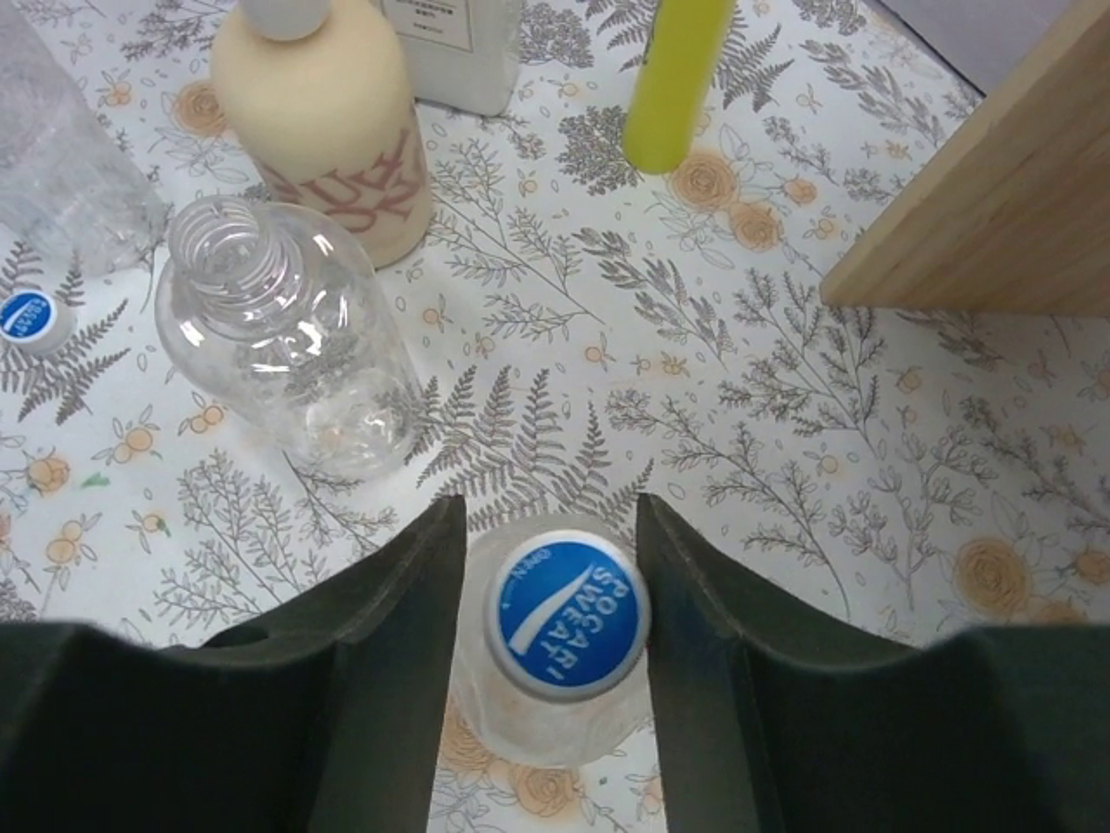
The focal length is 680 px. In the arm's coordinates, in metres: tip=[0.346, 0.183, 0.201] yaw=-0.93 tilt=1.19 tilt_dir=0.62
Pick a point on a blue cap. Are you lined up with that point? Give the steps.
Blue cap: pixel (568, 611)
Where the gripper would land if it went straight down: (531, 585)
Error right in the image ≈ 0.003 m
Error up in the image ≈ -0.023 m
Image right, in the arm's axes = (cos(yaw), sin(yaw)) = (cos(-0.93), sin(-0.93)) = (0.598, -0.802)
Image up, in the arm's axes = (-sin(yaw), cos(yaw)) = (0.802, 0.598)
Move = error right × image right + error up × image up = 0.003 × (0.598, -0.802) + (-0.023) × (0.802, 0.598) = (-0.017, -0.016) m
Goal = tip + move = (0.346, 0.183) + (-0.017, -0.016) = (0.329, 0.167) m
Length of the move = √((-0.017)² + (-0.016)²) = 0.023 m
Lined up (within 0.02 m)? 0.023 ≥ 0.02, so no
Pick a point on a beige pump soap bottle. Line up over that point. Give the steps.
Beige pump soap bottle: pixel (309, 78)
Where the gripper would land if it went straight down: (531, 585)
Error right in the image ≈ -0.088 m
Error up in the image ≈ 0.172 m
Image right, in the arm's axes = (cos(yaw), sin(yaw)) = (cos(-0.93), sin(-0.93)) = (0.598, -0.802)
Image up, in the arm's axes = (-sin(yaw), cos(yaw)) = (0.802, 0.598)
Move = error right × image right + error up × image up = -0.088 × (0.598, -0.802) + 0.172 × (0.802, 0.598) = (0.085, 0.173) m
Goal = tip + move = (0.346, 0.183) + (0.085, 0.173) = (0.431, 0.356) m
Length of the move = √(0.085² + 0.173²) = 0.193 m
Lined up before the move (within 0.02 m)? 0.193 ≥ 0.02, so no
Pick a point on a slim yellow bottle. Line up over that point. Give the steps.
Slim yellow bottle: pixel (691, 26)
Where the gripper would land if it went straight down: (531, 585)
Error right in the image ≈ 0.065 m
Error up in the image ≈ 0.233 m
Image right, in the arm's axes = (cos(yaw), sin(yaw)) = (cos(-0.93), sin(-0.93)) = (0.598, -0.802)
Image up, in the arm's axes = (-sin(yaw), cos(yaw)) = (0.802, 0.598)
Move = error right × image right + error up × image up = 0.065 × (0.598, -0.802) + 0.233 × (0.802, 0.598) = (0.226, 0.087) m
Goal = tip + move = (0.346, 0.183) + (0.226, 0.087) = (0.572, 0.270) m
Length of the move = √(0.226² + 0.087²) = 0.242 m
Lined up before the move (within 0.02 m)? 0.242 ≥ 0.02, so no
